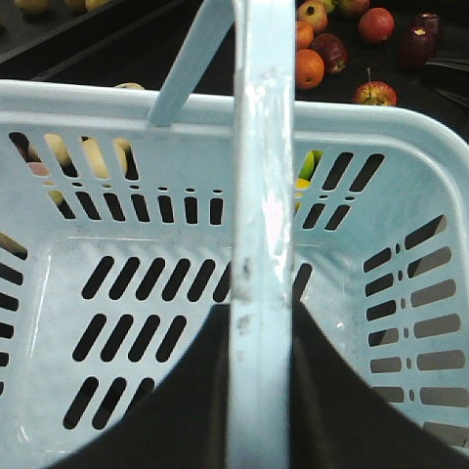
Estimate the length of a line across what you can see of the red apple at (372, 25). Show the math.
Actual size ≈ 8.5 cm
Endpoints: (358, 25), (394, 25)
Size in pixels = 394 − 358 = 36 px
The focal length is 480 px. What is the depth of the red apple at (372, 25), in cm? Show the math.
Distance = focal length × actual size / size in pixels = 480 × 8.5 / 36 = 113.3 cm
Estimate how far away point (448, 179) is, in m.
0.234
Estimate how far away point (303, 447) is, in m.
0.078
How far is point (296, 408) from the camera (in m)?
0.085
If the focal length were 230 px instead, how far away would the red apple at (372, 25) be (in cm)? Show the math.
Distance = focal length × actual size / size in pixels = 230 × 8.5 / 36 = 54.3 cm
